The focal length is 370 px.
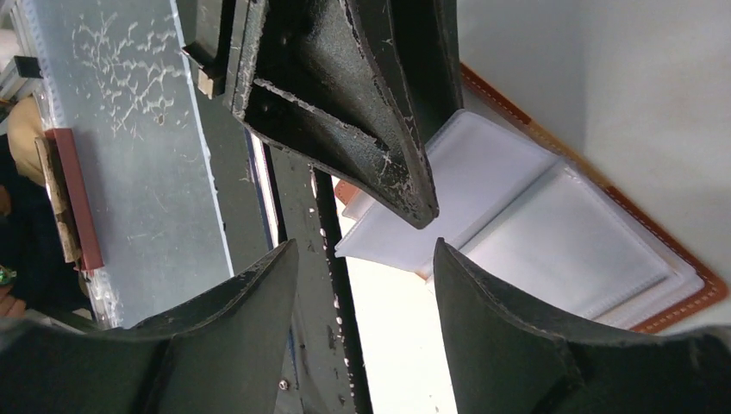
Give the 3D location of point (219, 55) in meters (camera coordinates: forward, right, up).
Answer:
(0.123, -0.050, 0.051)

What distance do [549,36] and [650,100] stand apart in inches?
1.89

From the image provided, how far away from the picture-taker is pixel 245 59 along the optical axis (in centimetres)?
11.4

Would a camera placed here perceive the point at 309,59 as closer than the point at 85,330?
Yes

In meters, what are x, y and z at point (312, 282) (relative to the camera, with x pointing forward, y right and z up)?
(0.283, -0.043, -0.057)

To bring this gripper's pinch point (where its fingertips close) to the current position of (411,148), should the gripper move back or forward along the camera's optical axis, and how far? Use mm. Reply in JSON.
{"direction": "back", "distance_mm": 28}

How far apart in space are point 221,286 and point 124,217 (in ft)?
1.485

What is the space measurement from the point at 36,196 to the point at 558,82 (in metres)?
1.022

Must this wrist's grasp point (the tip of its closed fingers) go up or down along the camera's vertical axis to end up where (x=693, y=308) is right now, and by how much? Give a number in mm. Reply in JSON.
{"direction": "down", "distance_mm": 23}

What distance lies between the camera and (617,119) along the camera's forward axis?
0.152m

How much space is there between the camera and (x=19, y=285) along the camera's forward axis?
750 mm

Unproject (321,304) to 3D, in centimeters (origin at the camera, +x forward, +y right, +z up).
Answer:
(28.2, -3.6, -7.4)

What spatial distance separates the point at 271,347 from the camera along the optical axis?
0.108 metres

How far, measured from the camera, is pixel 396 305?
0.794 feet

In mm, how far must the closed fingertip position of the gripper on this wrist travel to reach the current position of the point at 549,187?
83

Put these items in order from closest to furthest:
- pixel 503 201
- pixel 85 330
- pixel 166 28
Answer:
pixel 503 201 < pixel 166 28 < pixel 85 330

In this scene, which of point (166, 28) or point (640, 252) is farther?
point (166, 28)

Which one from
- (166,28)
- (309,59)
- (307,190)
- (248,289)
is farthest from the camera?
(166,28)

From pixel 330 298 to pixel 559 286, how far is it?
6.37 inches

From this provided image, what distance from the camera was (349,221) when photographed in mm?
250

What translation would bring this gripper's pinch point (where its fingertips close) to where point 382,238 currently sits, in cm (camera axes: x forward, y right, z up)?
(3.0, 0.8, 0.2)

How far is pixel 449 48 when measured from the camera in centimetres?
13.4

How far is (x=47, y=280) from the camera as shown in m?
0.781

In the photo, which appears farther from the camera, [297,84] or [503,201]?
[503,201]

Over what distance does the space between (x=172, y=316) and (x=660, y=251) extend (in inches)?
6.49

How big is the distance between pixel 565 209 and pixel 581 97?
0.159ft

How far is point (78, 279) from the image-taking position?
818mm
